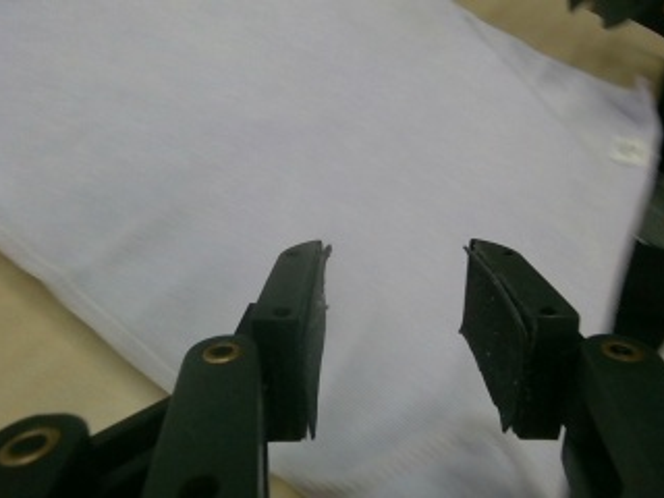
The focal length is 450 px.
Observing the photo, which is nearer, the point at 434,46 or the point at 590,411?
the point at 590,411

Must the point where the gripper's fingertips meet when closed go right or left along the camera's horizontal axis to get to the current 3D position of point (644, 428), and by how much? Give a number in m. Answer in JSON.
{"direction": "right", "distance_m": 0.022}

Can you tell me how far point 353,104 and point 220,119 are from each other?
8.0cm

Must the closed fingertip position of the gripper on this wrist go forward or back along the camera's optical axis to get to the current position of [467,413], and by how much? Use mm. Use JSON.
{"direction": "forward", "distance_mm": 55}

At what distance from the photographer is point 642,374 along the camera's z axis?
0.196ft

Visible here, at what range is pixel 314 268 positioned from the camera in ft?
0.299

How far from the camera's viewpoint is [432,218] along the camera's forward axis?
0.230 metres

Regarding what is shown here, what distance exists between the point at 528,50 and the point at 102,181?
0.339 metres

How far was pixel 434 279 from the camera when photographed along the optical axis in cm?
20.7

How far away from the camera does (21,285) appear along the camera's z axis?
16.9 centimetres

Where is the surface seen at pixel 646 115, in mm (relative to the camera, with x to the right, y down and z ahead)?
(254, -108, 350)

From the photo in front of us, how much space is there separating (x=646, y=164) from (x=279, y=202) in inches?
10.53

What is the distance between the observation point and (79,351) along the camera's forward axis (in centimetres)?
15.9

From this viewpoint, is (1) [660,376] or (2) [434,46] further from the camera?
(2) [434,46]

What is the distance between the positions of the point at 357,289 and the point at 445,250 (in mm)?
53

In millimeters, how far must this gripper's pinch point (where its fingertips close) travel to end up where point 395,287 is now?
89

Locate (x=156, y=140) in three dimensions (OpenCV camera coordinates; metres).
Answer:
(-0.084, -0.053, 0.221)

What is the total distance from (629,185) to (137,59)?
31.2cm

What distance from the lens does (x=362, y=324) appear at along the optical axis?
186mm

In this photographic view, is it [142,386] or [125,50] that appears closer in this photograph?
[142,386]

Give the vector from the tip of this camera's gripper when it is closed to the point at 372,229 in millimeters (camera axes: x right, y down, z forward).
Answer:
(5, -17, 105)

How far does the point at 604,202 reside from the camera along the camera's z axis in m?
0.270

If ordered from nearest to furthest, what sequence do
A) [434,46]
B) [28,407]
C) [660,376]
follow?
[660,376]
[28,407]
[434,46]

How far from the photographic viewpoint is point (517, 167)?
27.2 centimetres

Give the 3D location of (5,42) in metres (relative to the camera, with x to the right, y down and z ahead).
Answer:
(-0.168, -0.106, 0.238)

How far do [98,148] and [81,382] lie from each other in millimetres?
110

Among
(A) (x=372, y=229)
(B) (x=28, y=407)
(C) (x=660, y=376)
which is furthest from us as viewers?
(A) (x=372, y=229)
